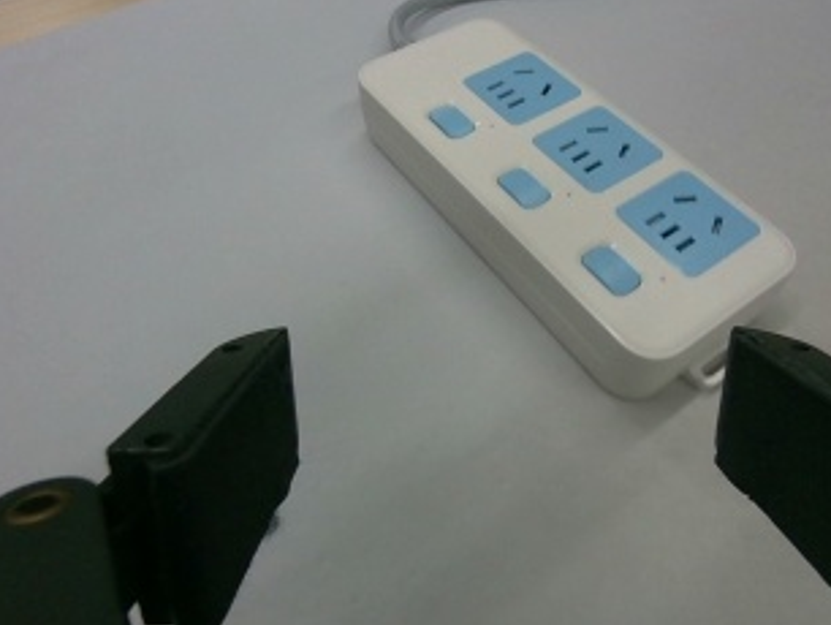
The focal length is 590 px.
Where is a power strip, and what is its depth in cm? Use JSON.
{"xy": [639, 259], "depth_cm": 18.0}
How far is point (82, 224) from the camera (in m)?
0.23
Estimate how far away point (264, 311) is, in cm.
20.4
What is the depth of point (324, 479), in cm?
17.1
